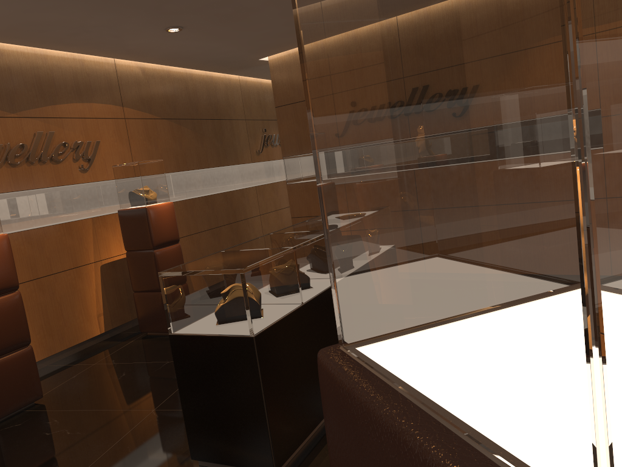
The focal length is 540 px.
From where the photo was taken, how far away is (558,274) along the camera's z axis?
0.30 meters

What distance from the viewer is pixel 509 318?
0.35m

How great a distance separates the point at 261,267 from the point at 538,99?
2.77 meters

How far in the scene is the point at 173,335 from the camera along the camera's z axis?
3.16 m

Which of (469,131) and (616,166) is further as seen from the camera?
(469,131)

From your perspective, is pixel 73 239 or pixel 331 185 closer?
pixel 331 185

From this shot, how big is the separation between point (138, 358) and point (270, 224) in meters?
4.62

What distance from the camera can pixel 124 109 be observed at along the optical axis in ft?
22.4

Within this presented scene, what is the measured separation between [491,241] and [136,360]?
5607 millimetres

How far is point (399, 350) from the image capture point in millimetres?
513

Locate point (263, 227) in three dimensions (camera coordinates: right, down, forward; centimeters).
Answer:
(-84, -11, 958)

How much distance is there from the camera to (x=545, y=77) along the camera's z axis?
0.29 metres

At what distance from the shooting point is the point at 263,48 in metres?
7.22

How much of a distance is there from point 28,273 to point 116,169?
1.44 m

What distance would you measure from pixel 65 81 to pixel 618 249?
6712 mm

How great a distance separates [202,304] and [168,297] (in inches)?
9.6

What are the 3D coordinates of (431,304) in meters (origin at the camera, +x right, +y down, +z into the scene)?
(0.10, 0.06, 0.44)

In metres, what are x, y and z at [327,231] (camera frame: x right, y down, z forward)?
(0.02, 0.00, 0.64)

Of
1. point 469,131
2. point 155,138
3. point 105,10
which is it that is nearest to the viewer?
point 469,131

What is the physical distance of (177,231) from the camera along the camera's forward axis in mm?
6361

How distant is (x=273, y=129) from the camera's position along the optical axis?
1008cm

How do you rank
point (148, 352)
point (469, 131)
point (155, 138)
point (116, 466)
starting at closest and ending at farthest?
1. point (469, 131)
2. point (116, 466)
3. point (148, 352)
4. point (155, 138)
